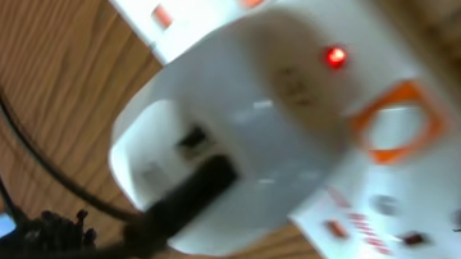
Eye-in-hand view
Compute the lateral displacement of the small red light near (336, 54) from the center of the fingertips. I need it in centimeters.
1.3 cm right
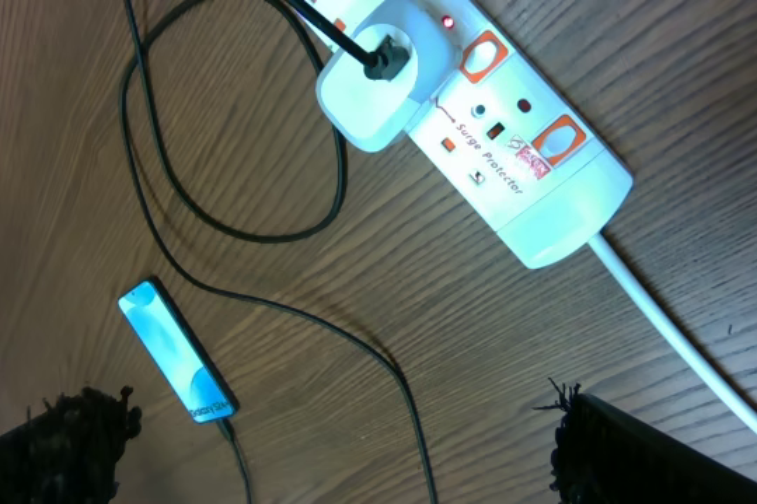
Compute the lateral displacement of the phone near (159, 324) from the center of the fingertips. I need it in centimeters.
18.7 cm left
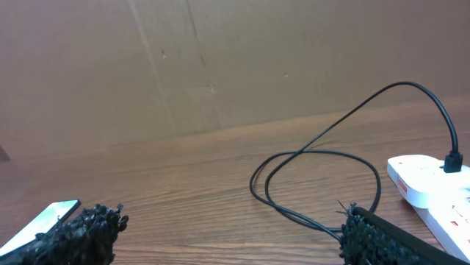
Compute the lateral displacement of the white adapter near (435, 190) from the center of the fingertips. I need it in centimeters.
21.7 cm right
